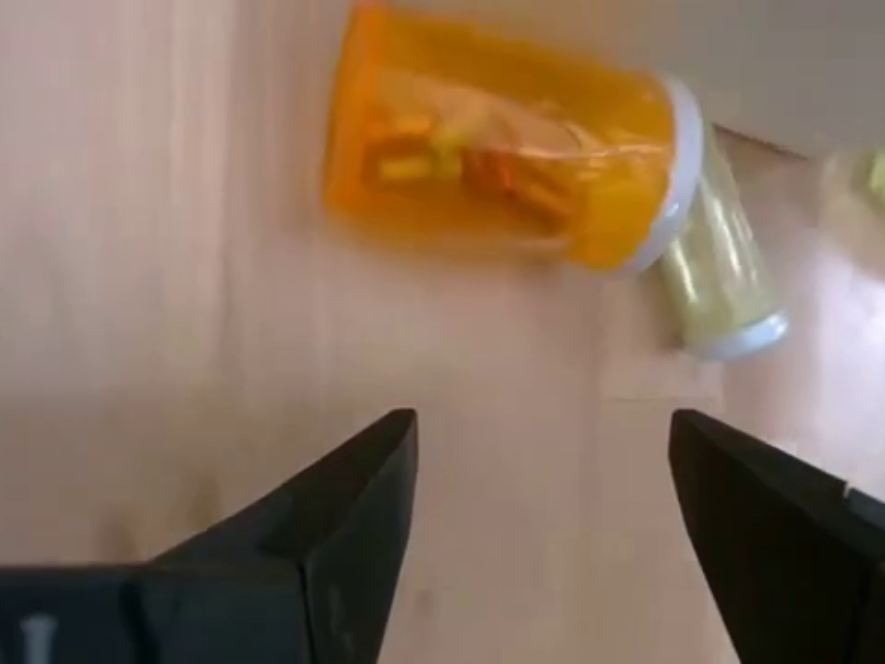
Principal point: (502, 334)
### Where would the translucent orange bottle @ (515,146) be in the camera's coordinate system (x right, y down, z forward)? Give x, y, z in cm.
(0.3, -3.7, 12.0)

